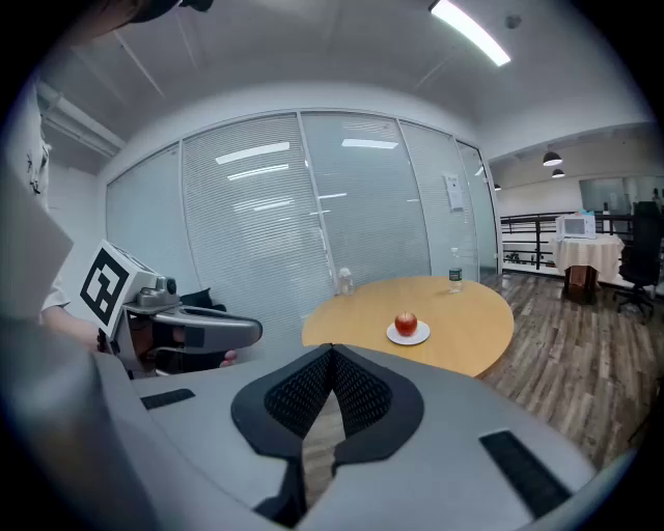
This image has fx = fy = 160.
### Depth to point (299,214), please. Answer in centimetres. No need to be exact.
115 cm

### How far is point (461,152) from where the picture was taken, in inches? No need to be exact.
63 in

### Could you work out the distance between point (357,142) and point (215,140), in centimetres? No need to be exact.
123 cm

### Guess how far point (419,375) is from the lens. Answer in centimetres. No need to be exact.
6 cm

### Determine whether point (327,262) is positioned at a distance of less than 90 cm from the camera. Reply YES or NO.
NO

